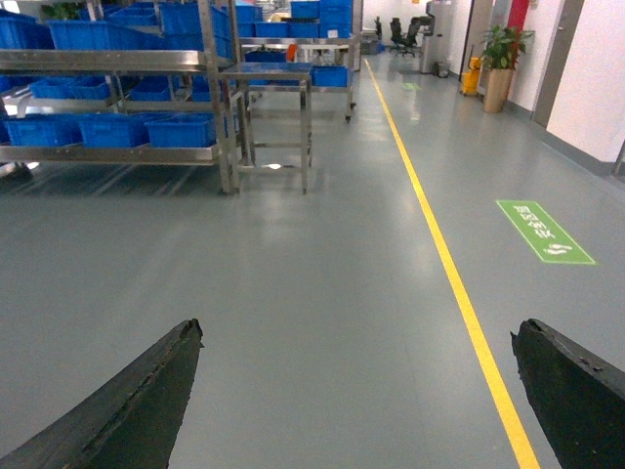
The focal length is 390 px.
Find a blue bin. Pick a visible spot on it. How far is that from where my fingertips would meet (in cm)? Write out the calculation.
Where the fingertips would meet: pixel (354, 333), depth ≈ 10.1 cm
Blue bin: pixel (186, 131), depth ≈ 234.8 cm
Forward = object depth - fingertip depth = 234.8 - 10.1 = 224.7 cm
Right of the fingertips ≈ -80.7 cm
Down from the fingertips ≈ -70.0 cm
Straight-line distance = √(forward² + right² + down²) = √(224.7² + (-80.7)² + (-70.0)²) = 248.8 cm
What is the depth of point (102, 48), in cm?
217.0
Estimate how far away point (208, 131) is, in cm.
245.2
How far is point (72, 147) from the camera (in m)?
2.404
